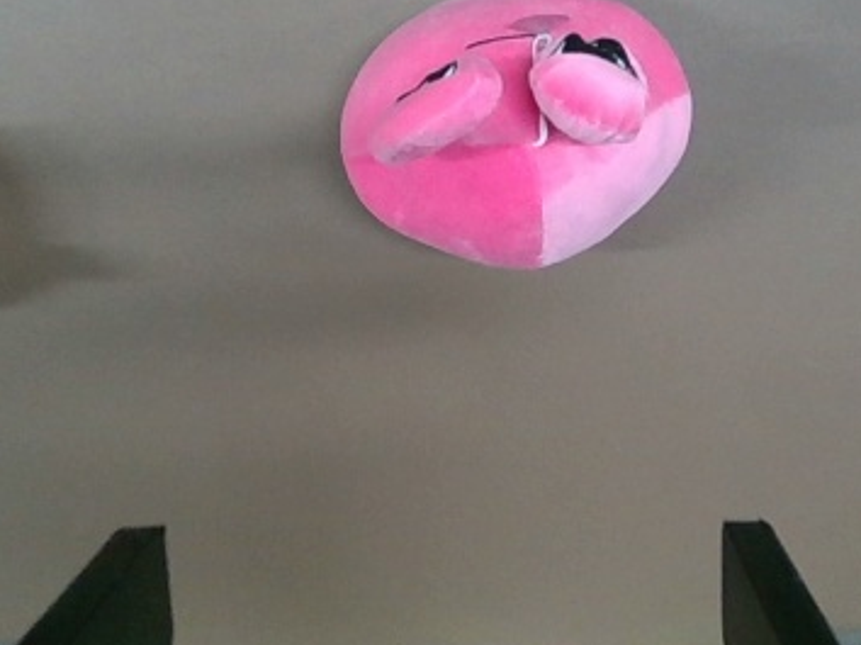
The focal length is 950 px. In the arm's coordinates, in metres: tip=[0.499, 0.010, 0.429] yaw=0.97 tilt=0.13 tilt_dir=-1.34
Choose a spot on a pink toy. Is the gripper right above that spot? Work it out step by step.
Pink toy: at (519, 125)
Spot straight below the gripper: (531, 198)
Error right in the picture ≈ -0.005 m
Error up in the picture ≈ 0.037 m
Picture right, in the arm's axes = (cos(yaw), sin(yaw)) = (cos(0.97), sin(0.97)) = (0.565, 0.825)
Picture up, in the arm's axes = (-sin(yaw), cos(yaw)) = (-0.825, 0.565)
Move = error right * picture right + error up * picture up = -0.005 * (0.565, 0.825) + 0.037 * (-0.825, 0.565) = (-0.033, 0.017) m
Goal = tip + move = (0.499, 0.010) + (-0.033, 0.017) = (0.466, 0.027) m
Distance to move = sqrt((-0.033)^2 + 0.017^2) = 0.037 m
Lined up (within 0.02 m)? 0.037 >= 0.02, so no
